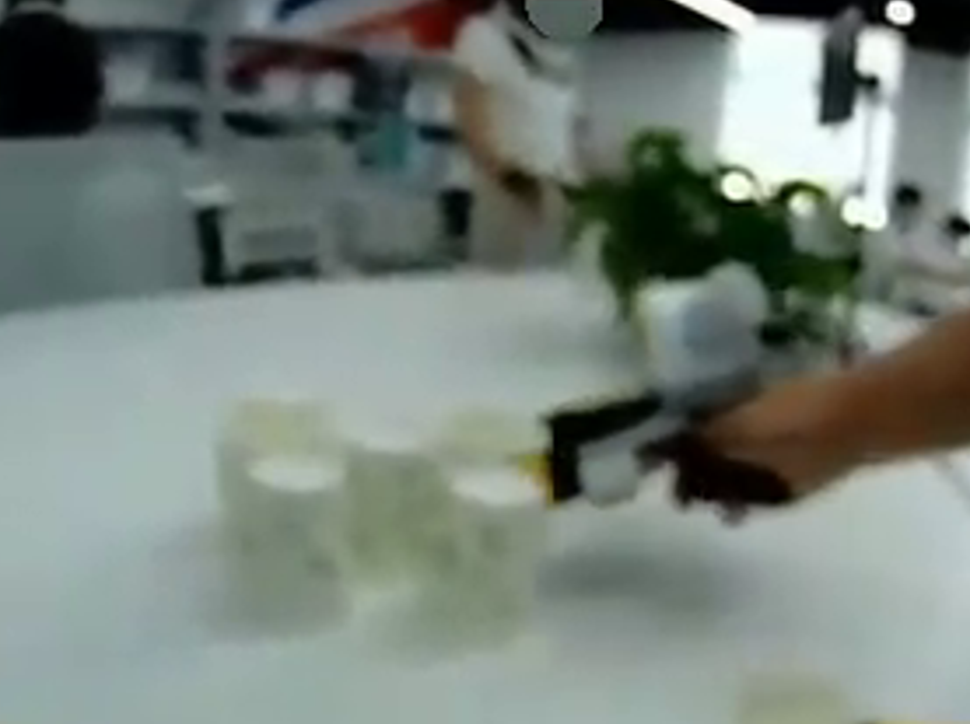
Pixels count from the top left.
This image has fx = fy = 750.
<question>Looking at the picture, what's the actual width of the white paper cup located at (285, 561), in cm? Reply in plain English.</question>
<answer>The white paper cup located at (285, 561): about 6.1 cm.</answer>
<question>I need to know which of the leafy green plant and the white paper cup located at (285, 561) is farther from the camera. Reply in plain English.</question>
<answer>The leafy green plant, it's more distant.</answer>
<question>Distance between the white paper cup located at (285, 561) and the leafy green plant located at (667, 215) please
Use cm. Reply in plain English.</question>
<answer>About 64.1 cm apart.</answer>
